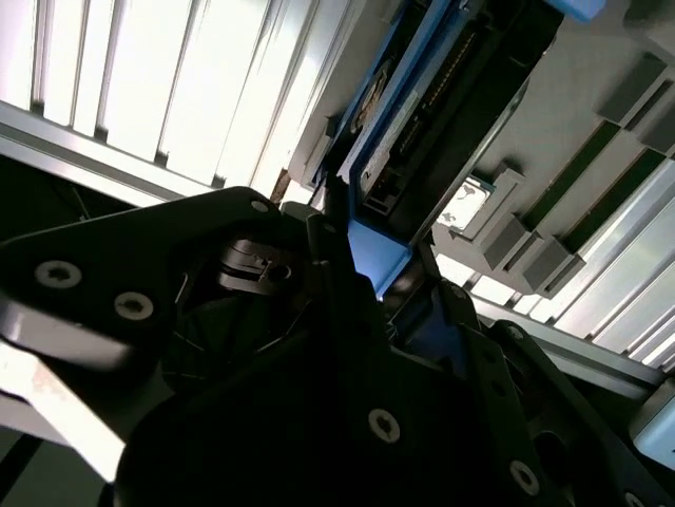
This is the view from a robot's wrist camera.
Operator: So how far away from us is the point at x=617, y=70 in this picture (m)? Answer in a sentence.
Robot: From where the picture was taken, the point at x=617, y=70 is about 0.235 m away.
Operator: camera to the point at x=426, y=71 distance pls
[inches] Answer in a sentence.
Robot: Seen from the camera, the point at x=426, y=71 lies at a depth of 4.8 in.
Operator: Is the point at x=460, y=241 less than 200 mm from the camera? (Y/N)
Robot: N.
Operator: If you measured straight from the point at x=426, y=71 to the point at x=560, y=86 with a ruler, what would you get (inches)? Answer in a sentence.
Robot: The segment joining the point at x=426, y=71 and the point at x=560, y=86 has a length of 6.5 in.
